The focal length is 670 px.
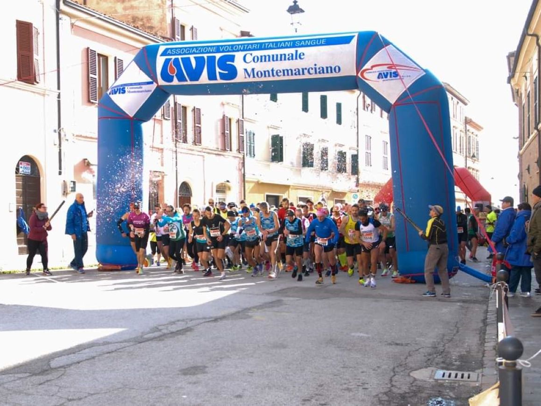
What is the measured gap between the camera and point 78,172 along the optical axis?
21662 millimetres

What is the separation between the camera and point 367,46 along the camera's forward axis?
13.1 meters

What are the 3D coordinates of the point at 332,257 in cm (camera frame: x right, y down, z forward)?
(124, 109, 1345)

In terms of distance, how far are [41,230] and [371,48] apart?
8087mm

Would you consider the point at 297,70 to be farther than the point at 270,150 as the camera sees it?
No

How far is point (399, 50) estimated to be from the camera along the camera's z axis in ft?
42.5

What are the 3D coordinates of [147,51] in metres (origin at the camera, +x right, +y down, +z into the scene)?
(-2.74, -3.39, 14.93)

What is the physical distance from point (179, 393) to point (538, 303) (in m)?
6.84

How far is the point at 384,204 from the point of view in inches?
599

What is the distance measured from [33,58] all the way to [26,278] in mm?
8461

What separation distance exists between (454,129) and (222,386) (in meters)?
63.0

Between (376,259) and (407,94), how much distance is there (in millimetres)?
3204

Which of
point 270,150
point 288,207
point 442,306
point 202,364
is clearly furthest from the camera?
point 270,150

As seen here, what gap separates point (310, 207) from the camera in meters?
17.4

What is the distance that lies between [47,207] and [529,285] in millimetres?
14461

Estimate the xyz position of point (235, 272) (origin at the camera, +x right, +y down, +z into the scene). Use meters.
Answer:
(-0.83, 1.65, 16.01)

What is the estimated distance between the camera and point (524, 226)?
34.0 ft

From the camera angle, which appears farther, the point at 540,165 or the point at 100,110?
the point at 540,165

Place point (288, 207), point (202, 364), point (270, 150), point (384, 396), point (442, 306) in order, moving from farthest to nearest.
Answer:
point (270, 150) → point (288, 207) → point (442, 306) → point (202, 364) → point (384, 396)

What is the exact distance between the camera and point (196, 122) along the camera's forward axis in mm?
28059

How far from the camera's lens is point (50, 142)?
20.4 metres

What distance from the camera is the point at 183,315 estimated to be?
28.9 feet

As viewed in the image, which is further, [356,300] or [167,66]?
[167,66]
